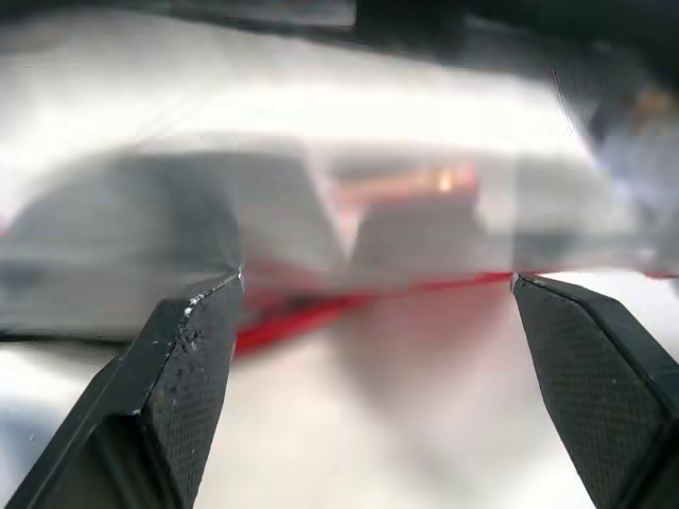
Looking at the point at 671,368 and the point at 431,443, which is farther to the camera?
the point at 431,443

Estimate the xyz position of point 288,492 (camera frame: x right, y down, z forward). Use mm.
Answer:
(-16, 78, 137)

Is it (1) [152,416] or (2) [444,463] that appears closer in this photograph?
(1) [152,416]

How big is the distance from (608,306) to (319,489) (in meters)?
0.112

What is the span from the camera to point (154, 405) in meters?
0.059

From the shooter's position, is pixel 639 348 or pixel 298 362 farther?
pixel 298 362

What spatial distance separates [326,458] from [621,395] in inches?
4.41

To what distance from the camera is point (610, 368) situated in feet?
0.215

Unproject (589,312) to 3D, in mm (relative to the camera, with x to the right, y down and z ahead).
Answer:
(45, 10, 73)

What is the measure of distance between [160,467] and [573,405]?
2.79 inches

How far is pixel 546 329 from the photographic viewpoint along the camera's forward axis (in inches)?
3.40

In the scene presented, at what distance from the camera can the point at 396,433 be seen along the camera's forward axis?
16.2 cm

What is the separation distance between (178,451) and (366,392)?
0.118 m

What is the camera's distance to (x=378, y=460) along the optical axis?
153mm

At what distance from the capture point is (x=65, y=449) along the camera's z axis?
5.3cm

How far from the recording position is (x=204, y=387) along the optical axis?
0.245ft

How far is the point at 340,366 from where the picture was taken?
179mm

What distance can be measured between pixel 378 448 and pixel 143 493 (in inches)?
4.45

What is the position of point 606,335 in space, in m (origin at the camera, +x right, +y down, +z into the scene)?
(0.044, 0.013, 0.067)

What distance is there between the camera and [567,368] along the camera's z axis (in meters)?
0.077
